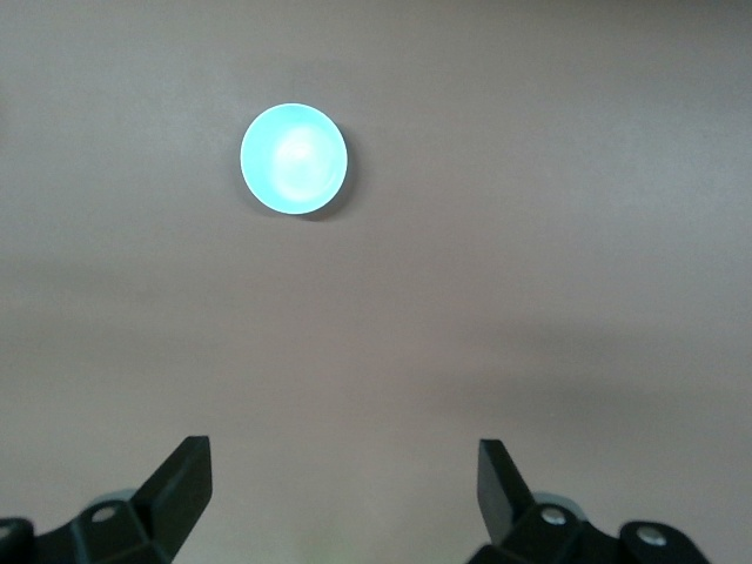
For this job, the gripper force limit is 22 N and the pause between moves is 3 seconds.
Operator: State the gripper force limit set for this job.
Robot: 22 N
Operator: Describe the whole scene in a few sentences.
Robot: A round, pale turquoise object that looks like a small bowl or cup sits on a plain grey surface, with a dark shadow along its lower right side. Two black gripper fingers reach in from the bottom left and bottom right corners. Nothing else is resting on the surface.
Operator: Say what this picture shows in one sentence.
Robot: The picture shows a bright turquoise round object on a grey surface, with two black gripper fingers at the lower corners.
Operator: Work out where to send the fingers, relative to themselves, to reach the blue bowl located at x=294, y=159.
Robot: Left: 8.6 cm / up: 16.3 cm / forward: 39.9 cm.
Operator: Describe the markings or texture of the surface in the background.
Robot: It is a plain, smooth-looking grey with soft, blurry shadows and no printed pattern.
